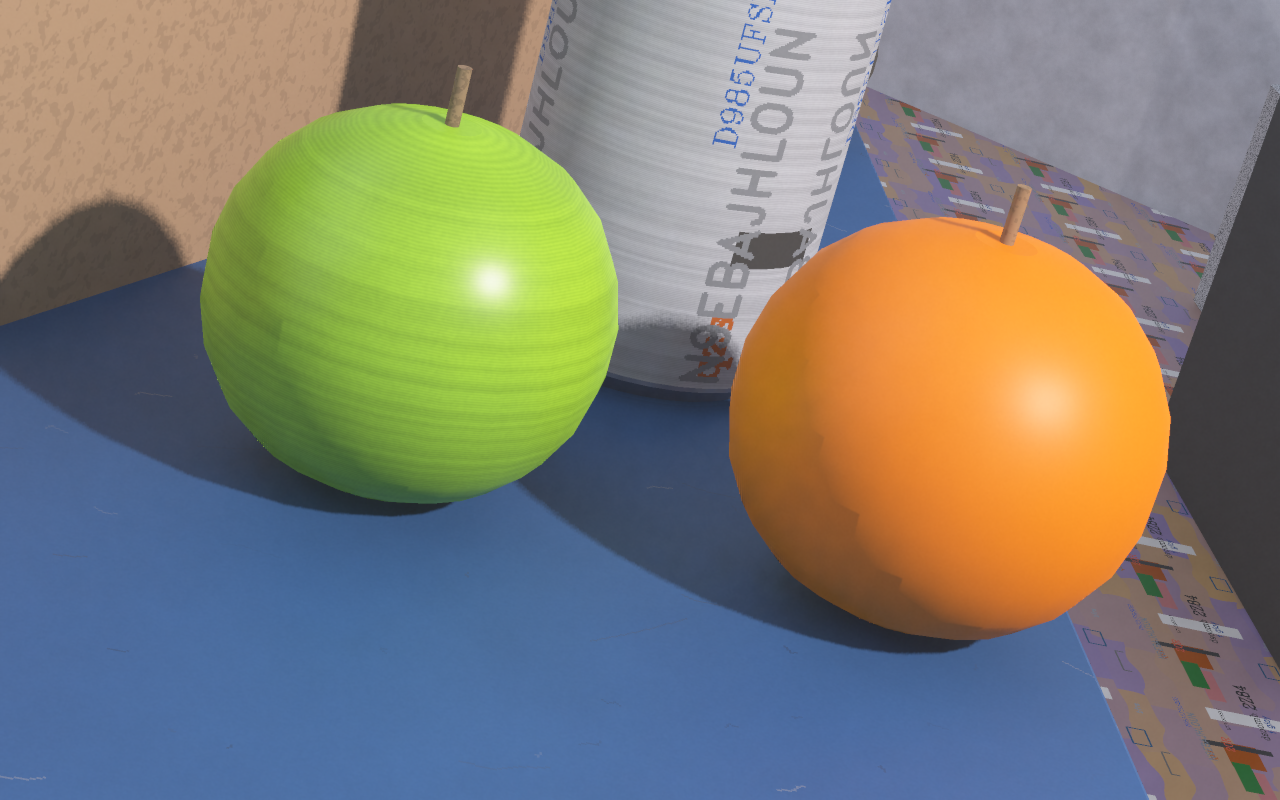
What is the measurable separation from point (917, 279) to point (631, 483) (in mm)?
82

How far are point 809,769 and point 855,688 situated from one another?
0.031 meters

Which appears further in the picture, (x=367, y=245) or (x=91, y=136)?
(x=91, y=136)

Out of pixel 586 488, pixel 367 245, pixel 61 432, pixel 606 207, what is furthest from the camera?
pixel 606 207

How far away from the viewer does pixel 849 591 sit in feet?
1.346

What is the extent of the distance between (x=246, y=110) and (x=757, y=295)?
11.0 cm

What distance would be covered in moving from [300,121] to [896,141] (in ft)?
12.126

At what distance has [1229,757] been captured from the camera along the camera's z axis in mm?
2407

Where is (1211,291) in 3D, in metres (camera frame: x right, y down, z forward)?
(0.702, -0.133, 3.032)

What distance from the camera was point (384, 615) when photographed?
392 mm

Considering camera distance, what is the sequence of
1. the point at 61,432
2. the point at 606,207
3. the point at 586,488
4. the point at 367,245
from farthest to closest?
the point at 606,207
the point at 586,488
the point at 61,432
the point at 367,245

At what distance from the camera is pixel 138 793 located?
0.331m

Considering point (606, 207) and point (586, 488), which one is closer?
point (586, 488)

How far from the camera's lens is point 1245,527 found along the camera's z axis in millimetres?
2779

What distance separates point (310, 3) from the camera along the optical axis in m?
0.507

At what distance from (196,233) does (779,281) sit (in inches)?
4.69

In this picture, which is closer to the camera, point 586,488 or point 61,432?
point 61,432

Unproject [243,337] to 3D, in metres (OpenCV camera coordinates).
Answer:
(-0.064, -0.010, 0.401)

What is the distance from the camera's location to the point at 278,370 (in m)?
0.397

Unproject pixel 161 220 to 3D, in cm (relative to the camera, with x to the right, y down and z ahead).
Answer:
(-9.5, -3.6, 49.0)

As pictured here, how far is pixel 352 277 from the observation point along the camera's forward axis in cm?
39.1

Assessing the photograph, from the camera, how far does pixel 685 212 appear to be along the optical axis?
0.481 meters

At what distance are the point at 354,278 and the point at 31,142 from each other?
0.086 meters
